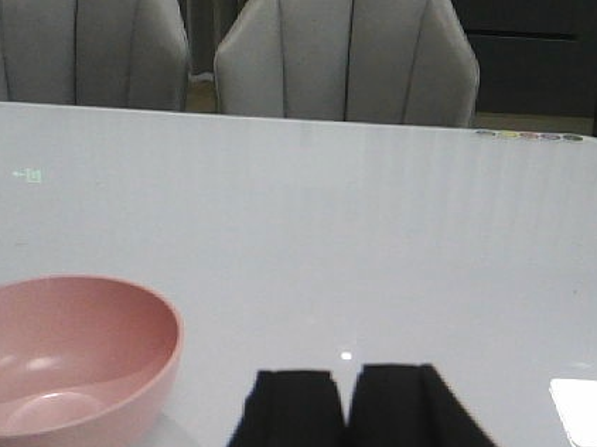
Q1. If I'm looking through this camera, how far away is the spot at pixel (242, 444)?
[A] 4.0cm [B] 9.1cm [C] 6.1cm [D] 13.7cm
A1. B

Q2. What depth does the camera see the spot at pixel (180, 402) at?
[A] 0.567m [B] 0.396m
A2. B

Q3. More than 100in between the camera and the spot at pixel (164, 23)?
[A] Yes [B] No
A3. B

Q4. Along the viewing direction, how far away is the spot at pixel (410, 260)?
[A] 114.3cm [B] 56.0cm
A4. B

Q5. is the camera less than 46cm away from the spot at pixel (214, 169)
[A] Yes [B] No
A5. B

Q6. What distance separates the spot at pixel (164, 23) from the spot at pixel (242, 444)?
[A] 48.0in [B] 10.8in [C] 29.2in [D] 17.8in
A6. A

